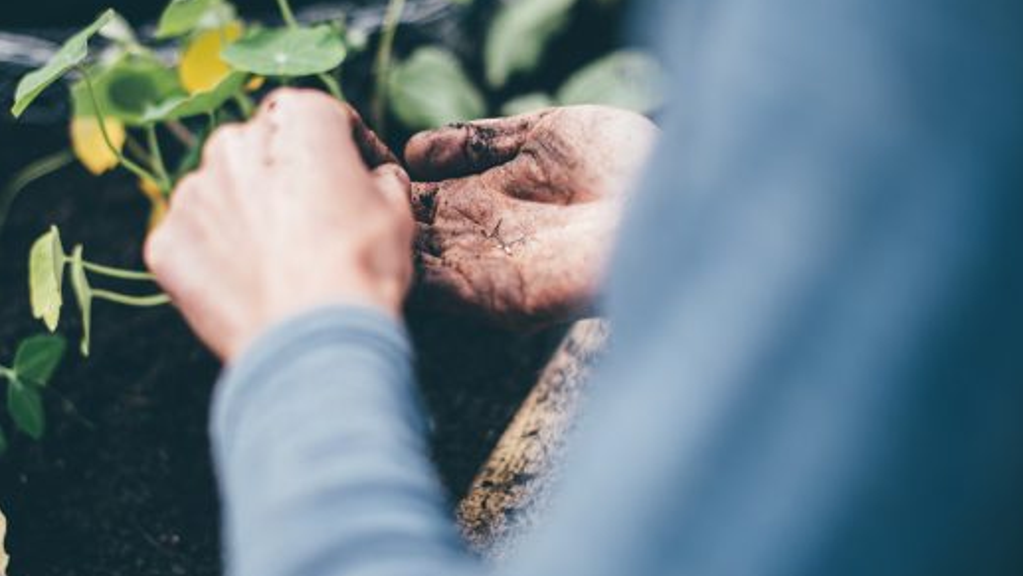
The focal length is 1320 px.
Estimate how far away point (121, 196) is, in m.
0.704
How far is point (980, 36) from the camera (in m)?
0.292
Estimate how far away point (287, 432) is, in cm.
34.0
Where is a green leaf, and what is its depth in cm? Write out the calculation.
Position in the image: (287, 52)
Edge pixels: (220, 54), (347, 50)
Span in pixels = √((347 - 220)² + (54 - 50)²) = 127 px
True span ≈ 5.3 cm
Depth = focal length × true span / span in pixels = 1320 × 5.3 / 127 = 55.1 cm
